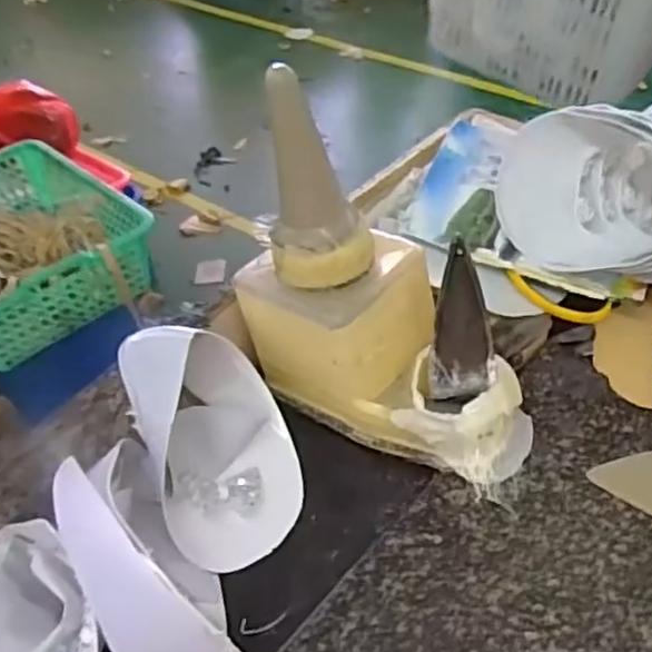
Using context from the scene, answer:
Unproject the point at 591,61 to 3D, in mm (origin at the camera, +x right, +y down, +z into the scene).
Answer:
(422, -416, 1167)

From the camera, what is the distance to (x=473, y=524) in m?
0.486

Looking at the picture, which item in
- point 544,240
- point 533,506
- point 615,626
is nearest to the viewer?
point 615,626

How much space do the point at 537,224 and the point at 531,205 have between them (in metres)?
0.016

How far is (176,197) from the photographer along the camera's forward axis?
7.349 ft

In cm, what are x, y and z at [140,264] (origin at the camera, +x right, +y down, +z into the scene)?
(-28.0, -9.1, 116.8)

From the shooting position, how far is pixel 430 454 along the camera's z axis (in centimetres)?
51.9

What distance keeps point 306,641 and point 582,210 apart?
38.4 centimetres

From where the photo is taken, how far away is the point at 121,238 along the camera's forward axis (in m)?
1.174

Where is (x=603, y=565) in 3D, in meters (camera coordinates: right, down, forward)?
(0.178, 0.154, 0.448)

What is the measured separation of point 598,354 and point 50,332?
834 millimetres

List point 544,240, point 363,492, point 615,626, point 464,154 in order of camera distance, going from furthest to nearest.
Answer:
point 464,154 → point 544,240 → point 363,492 → point 615,626

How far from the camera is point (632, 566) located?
444 mm

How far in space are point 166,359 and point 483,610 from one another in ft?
0.864

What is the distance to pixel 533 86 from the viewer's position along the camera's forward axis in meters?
1.253

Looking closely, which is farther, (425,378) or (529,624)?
(425,378)

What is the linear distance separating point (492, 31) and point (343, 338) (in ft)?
3.011

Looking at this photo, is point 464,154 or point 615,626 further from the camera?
point 464,154

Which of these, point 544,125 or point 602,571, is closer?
point 602,571

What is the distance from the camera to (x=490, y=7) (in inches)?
47.48

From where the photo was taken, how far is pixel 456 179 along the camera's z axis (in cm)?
65.1

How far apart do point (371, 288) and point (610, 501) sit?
0.721 ft

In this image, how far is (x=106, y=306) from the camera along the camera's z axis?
1165mm
